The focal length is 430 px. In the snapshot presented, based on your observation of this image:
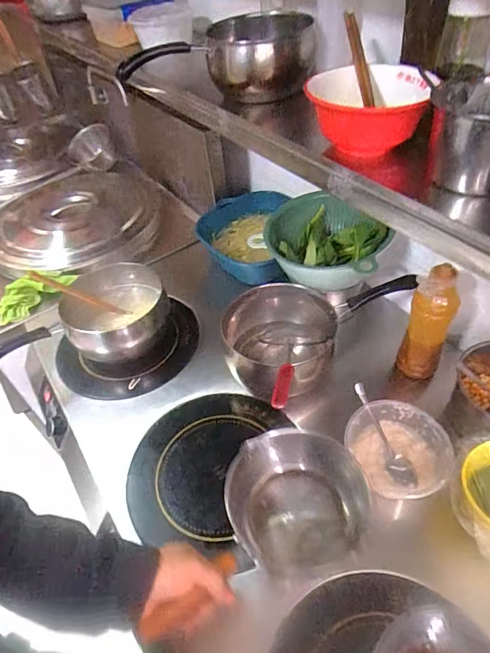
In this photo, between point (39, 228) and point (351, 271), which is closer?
point (351, 271)

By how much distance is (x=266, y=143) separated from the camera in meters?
0.709

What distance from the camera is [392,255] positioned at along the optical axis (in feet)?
2.643

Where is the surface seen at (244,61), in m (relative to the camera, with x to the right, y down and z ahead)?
(0.000, -0.376, 0.615)

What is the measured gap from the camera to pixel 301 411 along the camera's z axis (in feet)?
2.509

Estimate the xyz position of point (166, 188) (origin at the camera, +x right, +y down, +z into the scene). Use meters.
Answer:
(-0.218, -0.384, 1.201)

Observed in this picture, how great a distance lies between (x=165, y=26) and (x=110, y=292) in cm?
52.4

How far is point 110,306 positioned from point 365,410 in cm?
50.9

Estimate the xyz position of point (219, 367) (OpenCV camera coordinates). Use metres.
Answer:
(-0.048, 0.077, 0.809)

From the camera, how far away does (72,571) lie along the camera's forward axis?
42.1 centimetres

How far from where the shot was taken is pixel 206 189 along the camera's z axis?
46.12 inches

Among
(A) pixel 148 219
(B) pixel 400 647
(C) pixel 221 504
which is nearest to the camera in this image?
(B) pixel 400 647

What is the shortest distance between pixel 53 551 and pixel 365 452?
426 mm

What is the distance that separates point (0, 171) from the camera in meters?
1.231

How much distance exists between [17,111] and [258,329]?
124.4 centimetres

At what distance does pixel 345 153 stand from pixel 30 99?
1296mm

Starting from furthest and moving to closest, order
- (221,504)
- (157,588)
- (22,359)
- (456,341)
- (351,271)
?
(22,359) → (456,341) → (351,271) → (221,504) → (157,588)

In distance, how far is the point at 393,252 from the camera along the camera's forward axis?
798mm

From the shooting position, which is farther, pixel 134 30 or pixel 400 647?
pixel 134 30

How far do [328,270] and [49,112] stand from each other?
1.208 meters

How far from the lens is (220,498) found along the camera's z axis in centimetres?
63.6

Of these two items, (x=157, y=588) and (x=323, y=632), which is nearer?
(x=157, y=588)

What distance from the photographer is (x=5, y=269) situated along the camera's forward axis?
3.317 feet
